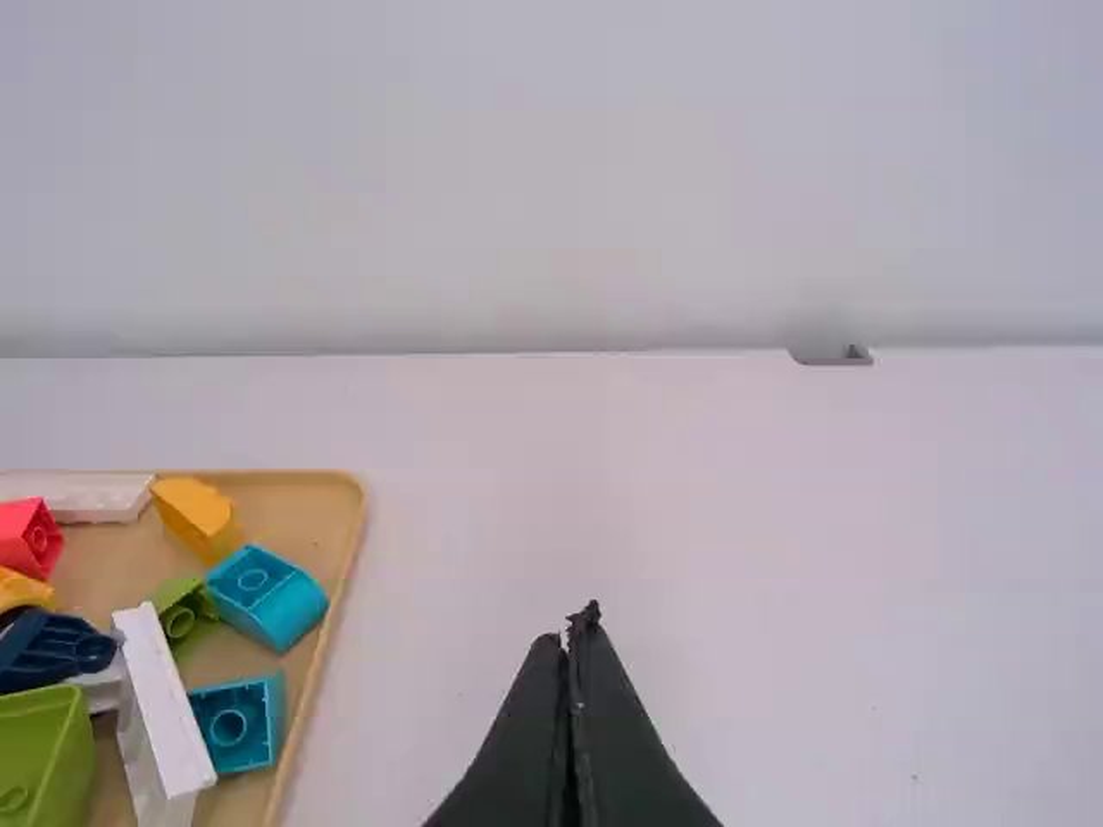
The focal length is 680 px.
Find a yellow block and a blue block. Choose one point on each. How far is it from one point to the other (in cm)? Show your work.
Yellow block: pixel (199, 519), depth ≈ 33.9 cm
Blue block: pixel (267, 596), depth ≈ 30.9 cm
Difference across the image ≈ 5.8 cm
Depth difference = 33.9 − 30.9 = 3.0 cm
Straight-line distance = √(difference across the image² + depth difference²) = √(5.8² + 3.0²) = 6.5 cm
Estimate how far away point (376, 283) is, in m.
0.557
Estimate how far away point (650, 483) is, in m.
0.424
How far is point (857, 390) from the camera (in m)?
0.521
